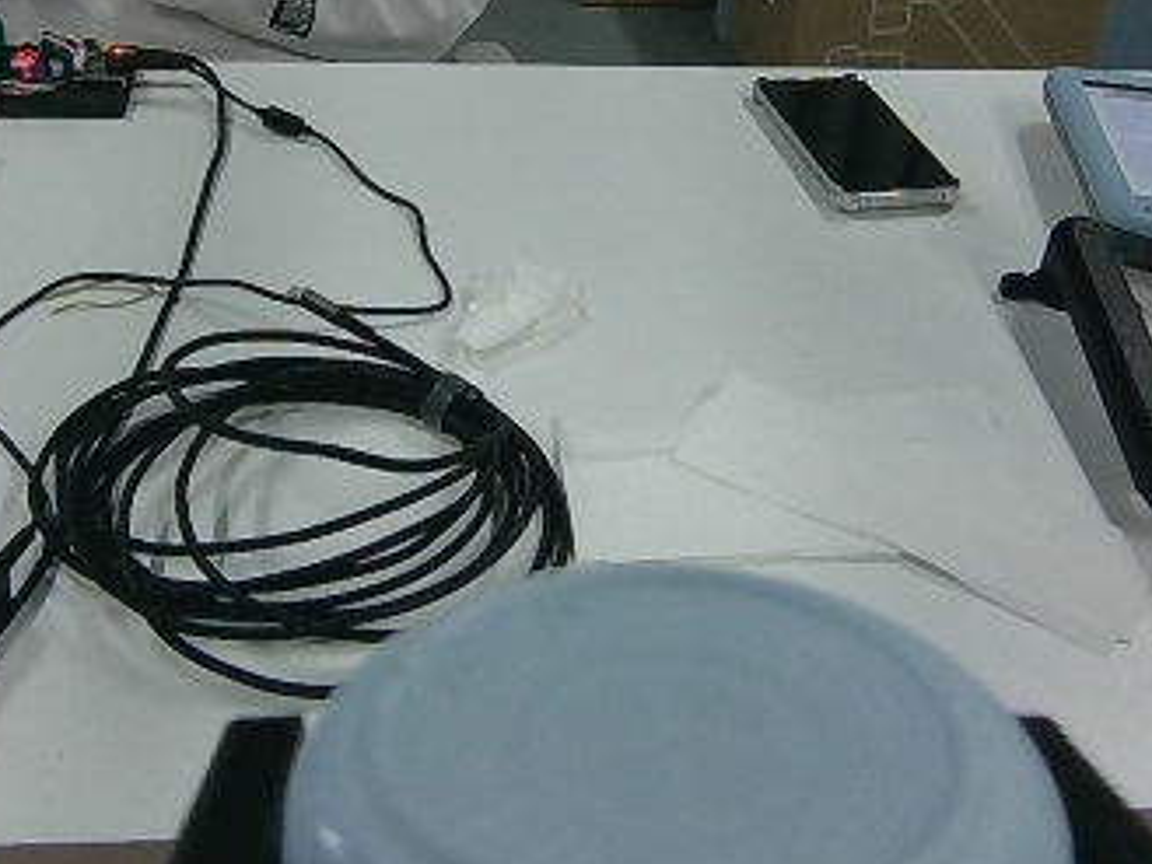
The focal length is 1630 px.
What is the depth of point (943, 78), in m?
1.11
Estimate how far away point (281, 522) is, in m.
0.69
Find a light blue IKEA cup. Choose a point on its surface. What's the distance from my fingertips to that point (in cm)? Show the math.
Where the fingertips would meet: at (638, 795), depth ≈ 16.0 cm
Light blue IKEA cup: at (688, 806), depth ≈ 11.5 cm
Forward = object depth − fingertip depth = 11.5 − 16.0 = -4.5 cm
Right of the fingertips ≈ 0.0 cm
Down from the fingertips ≈ -1.5 cm
Distance = √(forward² + right² + down²) = √((-4.5)² + 0.0² + (-1.5)²) = 4.7 cm
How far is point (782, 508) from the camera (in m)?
0.72
